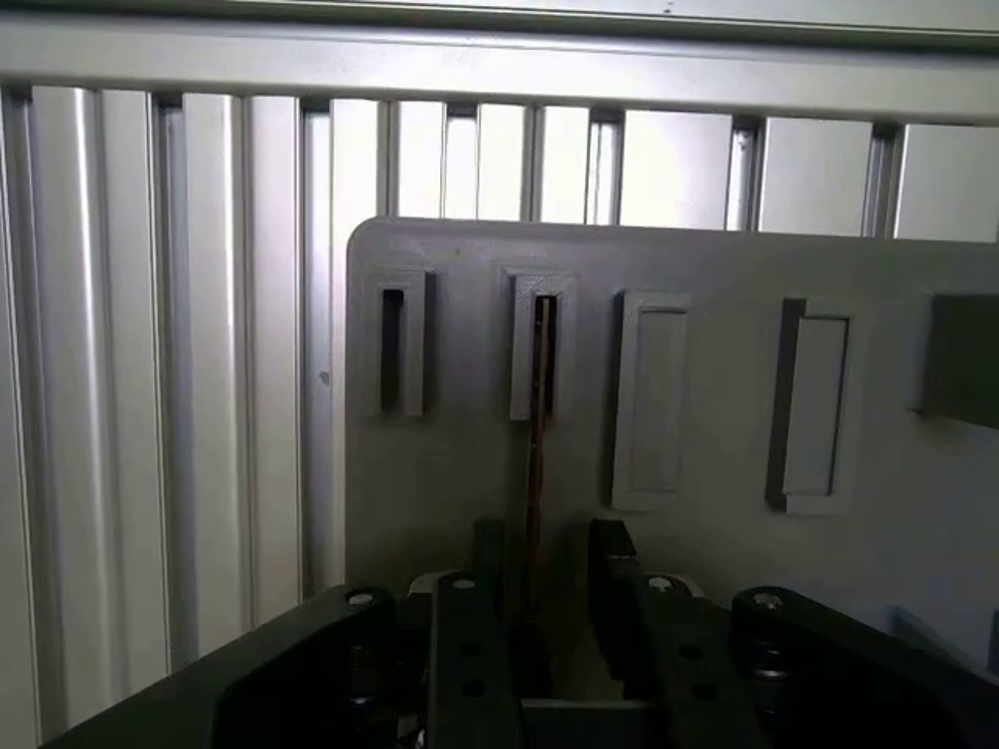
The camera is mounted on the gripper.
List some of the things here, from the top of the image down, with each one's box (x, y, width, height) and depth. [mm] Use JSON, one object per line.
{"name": "gray plastic slotted board", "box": [347, 220, 652, 420], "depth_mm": 176}
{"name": "gray rectangular block", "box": [367, 268, 61, 149], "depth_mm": 144}
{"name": "gray rectangular block", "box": [507, 268, 69, 153], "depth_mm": 150}
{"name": "gray rectangular block", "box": [612, 292, 78, 218], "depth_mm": 160}

